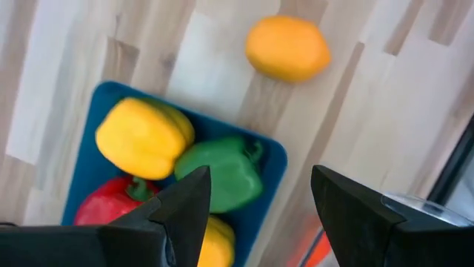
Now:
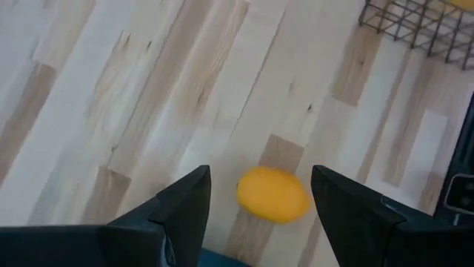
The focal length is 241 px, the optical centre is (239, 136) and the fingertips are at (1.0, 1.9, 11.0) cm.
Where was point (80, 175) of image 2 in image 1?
[90, 48]
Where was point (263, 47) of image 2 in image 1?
out of view
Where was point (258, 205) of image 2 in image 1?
[272, 59]
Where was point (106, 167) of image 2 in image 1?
[114, 38]
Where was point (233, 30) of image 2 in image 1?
out of view
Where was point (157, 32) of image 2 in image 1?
out of view
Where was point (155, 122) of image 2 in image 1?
out of view
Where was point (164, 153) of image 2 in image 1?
[170, 16]
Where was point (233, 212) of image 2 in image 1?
[246, 80]
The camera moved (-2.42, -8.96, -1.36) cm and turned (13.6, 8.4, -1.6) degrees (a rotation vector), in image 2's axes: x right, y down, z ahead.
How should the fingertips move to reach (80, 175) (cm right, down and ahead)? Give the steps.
In image 1: (90, 48)
Lens distortion: small
Without the rotation = (90, 48) rotated by (-13.6, -8.4, 1.6) degrees = (49, 98)
Disparity in y = 98 − 175 = -77 px
Pixels from centre = 98 − 136 = -38 px
Depth = (focal length × move down − pixels from centre × move ahead) / disparity = (241 × (-8.96) − (-38) × (-1.36)) / (-77) = (-2159.36 − 51.68) / (-77) = -2211.04 / (-77) = 28.7 cm
Right of the camera ≈ -19.2 cm
Down from the camera ≈ 4.7 cm
From the fingertips = (right, down, depth) − fingertips = (-19.2, 4.7, 28.7) − (1.0, 1.9, 11.0) = (-20.2, 2.8, 17.7) cm
Would the fingertips close on that exact spot? no
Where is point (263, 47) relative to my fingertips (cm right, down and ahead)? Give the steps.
In image 1: out of view, so can't triangulate
Depth by eye ≈ 30.6 cm
Right of the camera = (x − centre x) × depth / focal length = (263 − 239) × 30.6 / 241 = 3.0 cm
Down from the camera = (y − centre y) × depth / focal length = (47 − 136) × 30.6 / 241 = -11.3 cm
From the fingertips = (right, down, depth) − fingertips = (3.0, -11.3, 30.6) − (1.0, 1.9, 11.0) = (2.0, -13.2, 19.6) cm
Would the fingertips close on that exact spot? no
